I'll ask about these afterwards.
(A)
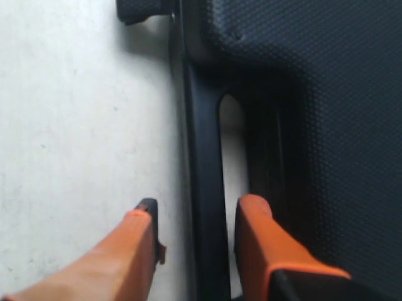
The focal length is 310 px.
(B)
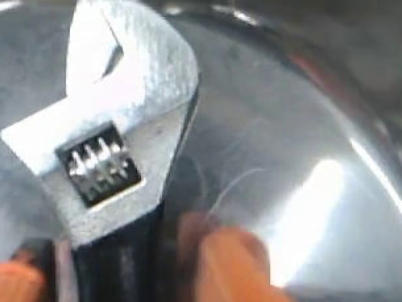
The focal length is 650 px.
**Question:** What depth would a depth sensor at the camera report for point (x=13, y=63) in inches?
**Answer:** About 6.6 in

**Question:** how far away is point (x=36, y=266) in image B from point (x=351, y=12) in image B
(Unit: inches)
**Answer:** About 3.5 in

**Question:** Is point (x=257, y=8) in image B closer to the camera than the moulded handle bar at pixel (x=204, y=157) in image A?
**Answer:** Nope

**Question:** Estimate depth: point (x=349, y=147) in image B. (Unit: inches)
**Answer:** About 6.8 in

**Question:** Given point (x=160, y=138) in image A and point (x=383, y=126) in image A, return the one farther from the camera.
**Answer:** Point (x=160, y=138) in image A

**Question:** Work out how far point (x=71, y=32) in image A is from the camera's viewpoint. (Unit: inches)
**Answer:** About 5.4 in

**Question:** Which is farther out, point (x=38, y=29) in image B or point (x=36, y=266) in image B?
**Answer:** Point (x=38, y=29) in image B

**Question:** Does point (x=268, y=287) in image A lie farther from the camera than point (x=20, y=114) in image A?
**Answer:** Nope

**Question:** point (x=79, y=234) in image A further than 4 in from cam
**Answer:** Yep

